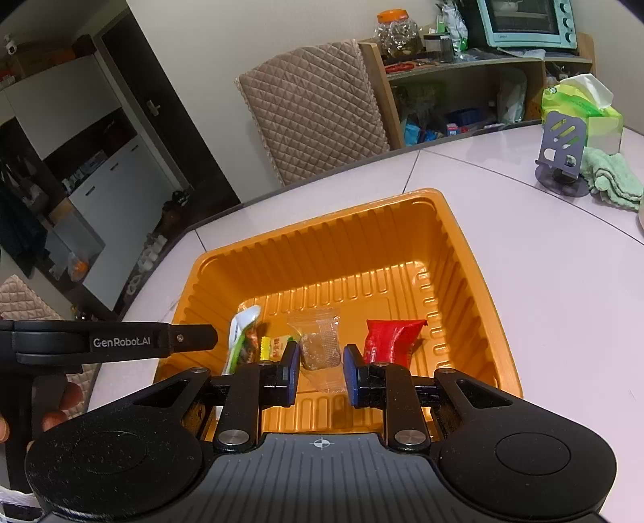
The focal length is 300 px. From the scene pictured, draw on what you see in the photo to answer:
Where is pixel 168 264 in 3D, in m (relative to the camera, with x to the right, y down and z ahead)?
(-0.282, -0.026, 0.501)

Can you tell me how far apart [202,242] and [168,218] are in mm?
2368

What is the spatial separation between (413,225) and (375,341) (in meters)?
0.123

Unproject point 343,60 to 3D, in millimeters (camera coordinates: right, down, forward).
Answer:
(69, -717, 799)

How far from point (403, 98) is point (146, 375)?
4.117ft

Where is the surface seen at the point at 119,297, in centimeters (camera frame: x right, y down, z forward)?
(-151.3, 14.5, 187.5)

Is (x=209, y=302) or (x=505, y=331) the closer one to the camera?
(x=505, y=331)

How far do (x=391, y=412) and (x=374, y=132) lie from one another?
1064mm

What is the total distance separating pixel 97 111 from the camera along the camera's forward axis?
1790mm

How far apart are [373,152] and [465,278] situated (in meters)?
0.944

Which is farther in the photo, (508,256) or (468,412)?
(508,256)

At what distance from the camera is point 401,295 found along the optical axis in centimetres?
28.0

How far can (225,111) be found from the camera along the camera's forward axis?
1.103 meters

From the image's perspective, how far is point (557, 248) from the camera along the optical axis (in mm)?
246

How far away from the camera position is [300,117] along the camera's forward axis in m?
0.937

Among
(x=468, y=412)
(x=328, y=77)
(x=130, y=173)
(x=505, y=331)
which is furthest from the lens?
(x=130, y=173)

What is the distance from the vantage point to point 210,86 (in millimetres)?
1011

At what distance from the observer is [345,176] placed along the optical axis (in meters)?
0.475

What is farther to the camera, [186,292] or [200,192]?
[200,192]

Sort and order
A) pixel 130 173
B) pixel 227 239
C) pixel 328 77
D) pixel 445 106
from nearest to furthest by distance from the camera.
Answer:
1. pixel 227 239
2. pixel 328 77
3. pixel 445 106
4. pixel 130 173

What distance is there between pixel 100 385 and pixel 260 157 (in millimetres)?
1184

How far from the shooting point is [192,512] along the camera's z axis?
0.034 m

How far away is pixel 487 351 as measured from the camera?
0.514 feet
